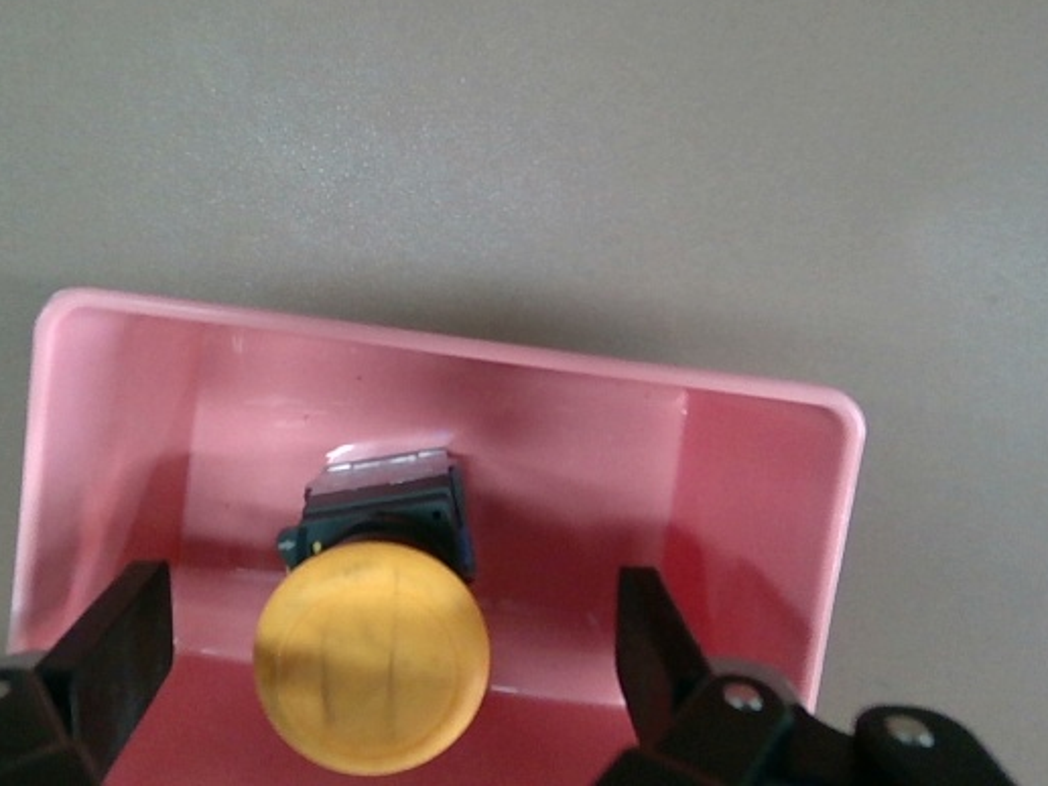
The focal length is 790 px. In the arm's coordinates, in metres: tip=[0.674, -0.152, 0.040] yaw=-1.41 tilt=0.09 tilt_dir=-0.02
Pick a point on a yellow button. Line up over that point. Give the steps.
Yellow button: at (370, 652)
Spot straight below the gripper: (402, 587)
Gap right in the picture ≈ -0.003 m
Gap up in the picture ≈ 0.005 m, after correcting for the viewing angle (in raw pixels, the point is below the landing spot)
Picture right, in the arm's axes = (cos(yaw), sin(yaw)) = (cos(-1.41), sin(-1.41)) = (0.160, -0.987)
Picture up, in the arm's axes = (-sin(yaw), cos(yaw)) = (0.987, 0.160)
Move = gap right · picture right + gap up · picture up = -0.003 · (0.160, -0.987) + 0.005 · (0.987, 0.160) = (0.004, 0.004) m
Target = tip + move = (0.674, -0.152) + (0.004, 0.004) = (0.678, -0.148) m
Distance to move = √(0.004² + 0.004²) = 0.006 m
Lined up before the move (within 0.02 m)? 0.006 < 0.02, so yes
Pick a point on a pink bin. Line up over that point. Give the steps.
Pink bin: at (561, 472)
Spot straight below the gripper: (402, 587)
Gap right in the picture ≈ 0.041 m
Gap up in the picture ≈ 0.013 m
Picture right, in the arm's axes = (cos(yaw), sin(yaw)) = (cos(-1.41), sin(-1.41)) = (0.160, -0.987)
Picture up, in the arm's axes = (-sin(yaw), cos(yaw)) = (0.987, 0.160)
Move = gap right · picture right + gap up · picture up = 0.041 · (0.160, -0.987) + 0.013 · (0.987, 0.160) = (0.019, -0.038) m
Target = tip + move = (0.674, -0.152) + (0.019, -0.038) = (0.693, -0.190) m
Distance to move = √(0.019² + (-0.038)²) = 0.042 m
Lined up before the move (within 0.02 m)? 0.042 ≥ 0.02, so no
